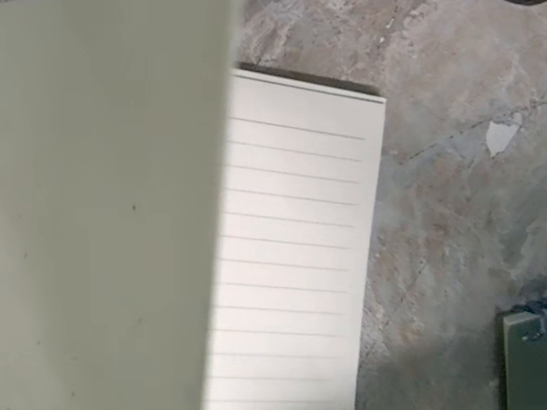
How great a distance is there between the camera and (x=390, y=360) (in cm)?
28.2

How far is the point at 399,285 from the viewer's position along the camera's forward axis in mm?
281

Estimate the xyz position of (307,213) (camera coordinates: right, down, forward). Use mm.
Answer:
(12, 3, 252)

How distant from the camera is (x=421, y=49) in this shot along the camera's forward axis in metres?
0.28

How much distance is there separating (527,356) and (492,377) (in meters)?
0.02

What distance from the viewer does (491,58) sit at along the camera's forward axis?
29.6 centimetres

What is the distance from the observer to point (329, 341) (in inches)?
10.33

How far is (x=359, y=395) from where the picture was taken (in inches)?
10.84

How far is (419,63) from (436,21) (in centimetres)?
2.1

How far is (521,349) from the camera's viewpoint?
315 millimetres

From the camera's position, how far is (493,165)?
302 millimetres

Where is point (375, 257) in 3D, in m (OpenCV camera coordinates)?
(0.042, 0.022, 0.273)

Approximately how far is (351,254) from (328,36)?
0.295ft

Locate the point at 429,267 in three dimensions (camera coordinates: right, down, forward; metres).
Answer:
(0.069, 0.026, 0.288)

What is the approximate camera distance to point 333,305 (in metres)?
0.26
